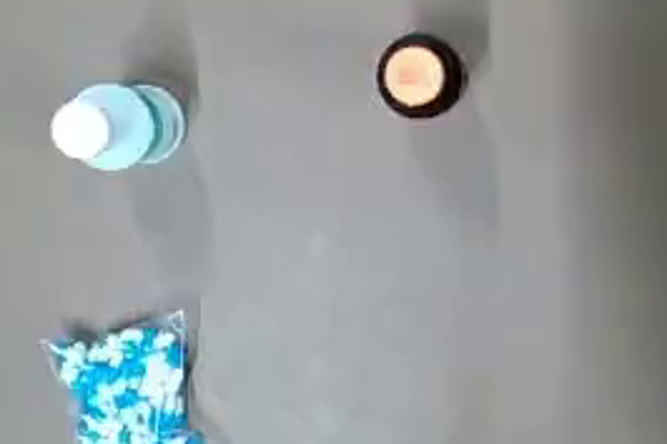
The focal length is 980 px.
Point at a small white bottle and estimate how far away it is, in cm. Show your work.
Position in the image: (114, 126)
Edges: (117, 86), (117, 169)
Apparent span = 169 - 86 = 83 px
Real span ≈ 4.3 cm
Distance = focal length · real span / apparent span = 980 · 4.3 / 83 = 50.8 cm
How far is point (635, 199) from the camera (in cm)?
57.9
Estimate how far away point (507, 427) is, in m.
0.598
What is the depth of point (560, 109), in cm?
57.3
